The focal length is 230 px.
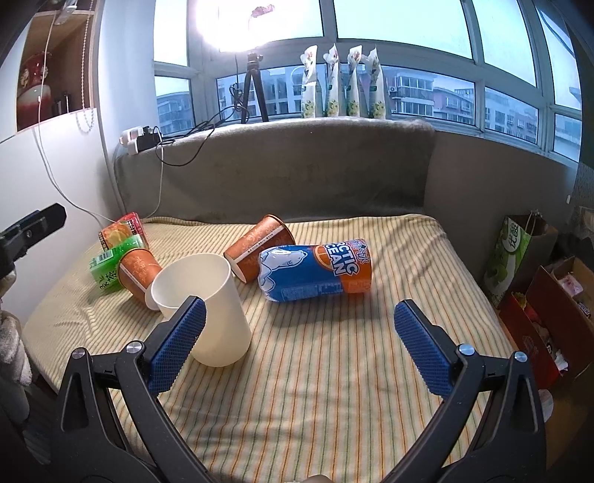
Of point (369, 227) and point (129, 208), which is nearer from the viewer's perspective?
point (369, 227)

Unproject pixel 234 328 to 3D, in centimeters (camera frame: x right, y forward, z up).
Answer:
(-5.6, 18.6, -8.2)

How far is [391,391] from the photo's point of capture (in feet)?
0.518

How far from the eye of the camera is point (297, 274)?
24.3 centimetres

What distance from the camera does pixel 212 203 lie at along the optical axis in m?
0.517

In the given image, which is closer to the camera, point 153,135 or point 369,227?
point 369,227

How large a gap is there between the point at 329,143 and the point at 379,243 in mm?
224

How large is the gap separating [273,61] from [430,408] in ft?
4.568

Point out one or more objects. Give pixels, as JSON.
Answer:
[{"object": "cream plastic cup", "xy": [208, 308]}]

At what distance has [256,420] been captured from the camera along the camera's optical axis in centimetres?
14.6

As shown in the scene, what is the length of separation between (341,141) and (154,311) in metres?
0.443

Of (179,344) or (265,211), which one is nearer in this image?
(179,344)

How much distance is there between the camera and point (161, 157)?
0.476 metres

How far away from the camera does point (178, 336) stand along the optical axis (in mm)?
76

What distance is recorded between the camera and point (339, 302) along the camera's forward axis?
26.6cm

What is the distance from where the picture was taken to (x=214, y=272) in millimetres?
207

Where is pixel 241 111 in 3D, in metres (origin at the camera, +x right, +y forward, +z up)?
(-0.146, 0.528, 0.329)

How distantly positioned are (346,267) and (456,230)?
42.8 centimetres
